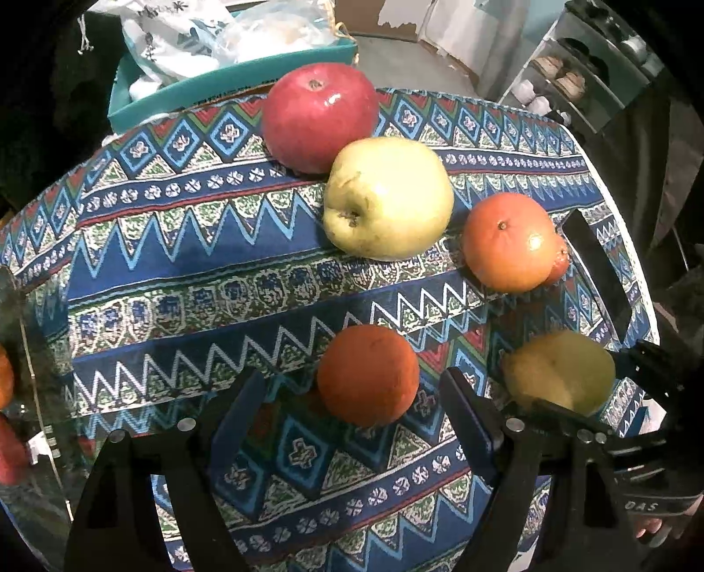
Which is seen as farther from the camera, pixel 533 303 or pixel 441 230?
pixel 533 303

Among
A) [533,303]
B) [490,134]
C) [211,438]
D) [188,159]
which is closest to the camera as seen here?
[211,438]

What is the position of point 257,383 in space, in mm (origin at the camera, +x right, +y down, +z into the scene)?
(-37, 35, 100)

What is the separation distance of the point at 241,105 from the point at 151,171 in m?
0.083

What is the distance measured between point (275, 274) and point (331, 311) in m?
0.037

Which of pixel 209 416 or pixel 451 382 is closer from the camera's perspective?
pixel 209 416

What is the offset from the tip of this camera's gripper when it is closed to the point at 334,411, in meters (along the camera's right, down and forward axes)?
(-0.006, 0.013, -0.025)

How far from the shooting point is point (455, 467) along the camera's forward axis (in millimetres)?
131

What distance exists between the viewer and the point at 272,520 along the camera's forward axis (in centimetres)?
9.6

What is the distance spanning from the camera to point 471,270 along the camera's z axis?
0.179 m

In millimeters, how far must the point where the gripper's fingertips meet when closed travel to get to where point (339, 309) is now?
33

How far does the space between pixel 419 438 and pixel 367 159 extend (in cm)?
14.8

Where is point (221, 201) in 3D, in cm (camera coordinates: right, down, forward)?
(-7.8, -5.8, 14.3)

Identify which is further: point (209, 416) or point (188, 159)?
point (188, 159)

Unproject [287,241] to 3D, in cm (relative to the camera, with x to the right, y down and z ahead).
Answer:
(-3.6, -3.2, 15.1)

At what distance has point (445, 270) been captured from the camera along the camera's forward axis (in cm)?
17.3

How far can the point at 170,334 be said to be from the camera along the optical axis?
110mm

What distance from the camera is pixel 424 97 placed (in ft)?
0.637

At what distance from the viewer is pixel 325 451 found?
4.76 inches

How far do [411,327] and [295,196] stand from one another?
0.353 feet

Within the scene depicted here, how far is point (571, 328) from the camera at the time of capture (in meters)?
0.186

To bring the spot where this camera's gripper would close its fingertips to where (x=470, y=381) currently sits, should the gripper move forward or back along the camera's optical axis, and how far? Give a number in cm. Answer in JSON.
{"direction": "forward", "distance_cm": 2.4}

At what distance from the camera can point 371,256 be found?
0.431 feet

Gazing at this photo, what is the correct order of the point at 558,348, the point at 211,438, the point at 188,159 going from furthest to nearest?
the point at 188,159
the point at 558,348
the point at 211,438

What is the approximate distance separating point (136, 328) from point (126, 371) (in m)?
0.023

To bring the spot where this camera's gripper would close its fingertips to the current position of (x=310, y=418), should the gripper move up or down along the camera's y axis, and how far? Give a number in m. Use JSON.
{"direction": "down", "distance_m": 0.026}

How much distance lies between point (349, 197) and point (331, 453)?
4.88 inches
